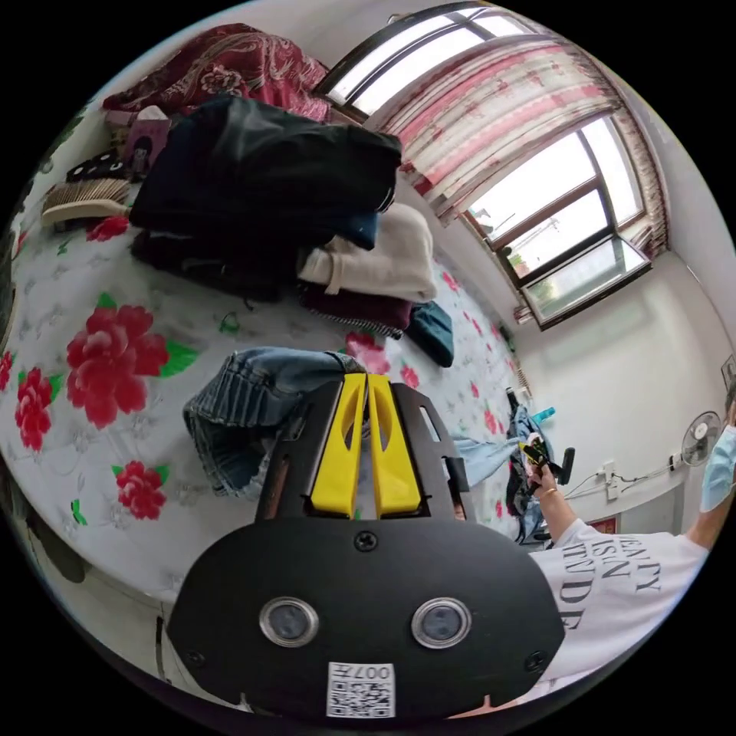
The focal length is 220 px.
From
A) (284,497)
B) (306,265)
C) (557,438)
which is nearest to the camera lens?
(284,497)

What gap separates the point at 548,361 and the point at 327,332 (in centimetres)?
210.0

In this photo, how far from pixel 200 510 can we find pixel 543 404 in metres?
2.21

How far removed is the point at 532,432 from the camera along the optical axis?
1.01 m

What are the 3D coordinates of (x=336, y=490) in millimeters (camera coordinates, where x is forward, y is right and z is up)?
(64, -11, -38)

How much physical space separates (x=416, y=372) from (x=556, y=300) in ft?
6.39

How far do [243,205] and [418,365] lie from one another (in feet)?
1.76

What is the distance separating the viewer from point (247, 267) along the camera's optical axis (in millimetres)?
282

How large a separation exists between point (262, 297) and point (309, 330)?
108 mm

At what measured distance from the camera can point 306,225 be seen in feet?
0.71

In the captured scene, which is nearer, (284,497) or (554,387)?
(284,497)

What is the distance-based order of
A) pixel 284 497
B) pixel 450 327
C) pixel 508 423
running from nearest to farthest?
pixel 284 497 → pixel 450 327 → pixel 508 423

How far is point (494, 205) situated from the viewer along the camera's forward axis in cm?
121.9

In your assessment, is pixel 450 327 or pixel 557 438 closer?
pixel 450 327

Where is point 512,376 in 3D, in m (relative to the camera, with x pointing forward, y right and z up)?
(1.476, 1.118, -0.020)

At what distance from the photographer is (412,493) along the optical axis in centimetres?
6.3

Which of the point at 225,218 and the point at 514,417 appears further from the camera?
the point at 514,417

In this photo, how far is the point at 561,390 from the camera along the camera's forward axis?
1423 millimetres

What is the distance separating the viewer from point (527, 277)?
162.6 centimetres

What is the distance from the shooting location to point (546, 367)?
1600 mm

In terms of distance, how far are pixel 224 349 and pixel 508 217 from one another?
2.09m

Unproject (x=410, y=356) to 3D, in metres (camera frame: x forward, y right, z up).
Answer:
(0.589, 0.112, 0.048)

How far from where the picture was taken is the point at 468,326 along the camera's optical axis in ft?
3.67
